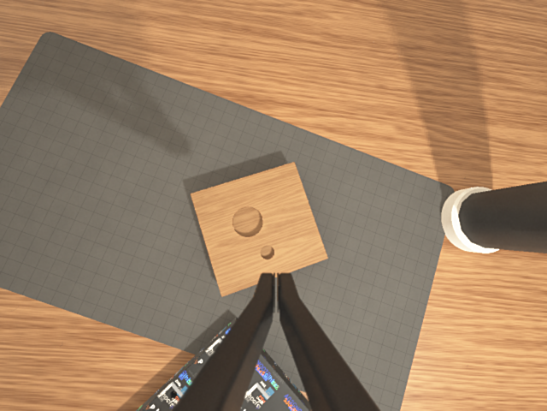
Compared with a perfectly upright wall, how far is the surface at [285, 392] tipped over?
89 degrees.

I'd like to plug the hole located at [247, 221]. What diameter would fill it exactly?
4cm.

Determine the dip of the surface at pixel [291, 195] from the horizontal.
0 degrees.

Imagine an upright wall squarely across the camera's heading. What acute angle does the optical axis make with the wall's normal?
82 degrees.

